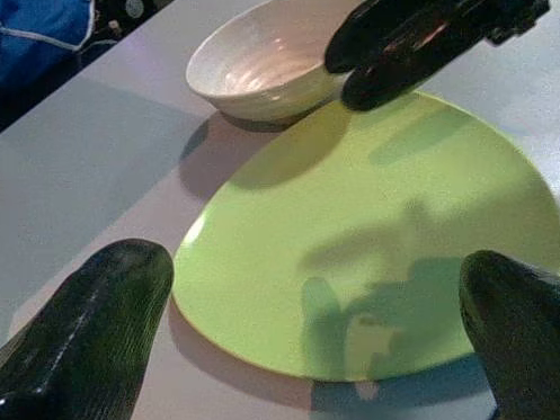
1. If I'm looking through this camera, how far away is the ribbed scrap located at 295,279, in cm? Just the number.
Can't see any ribbed scrap.
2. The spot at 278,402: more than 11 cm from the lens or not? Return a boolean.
True
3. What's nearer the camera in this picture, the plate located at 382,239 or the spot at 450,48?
spot at 450,48
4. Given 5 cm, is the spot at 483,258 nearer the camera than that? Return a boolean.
False
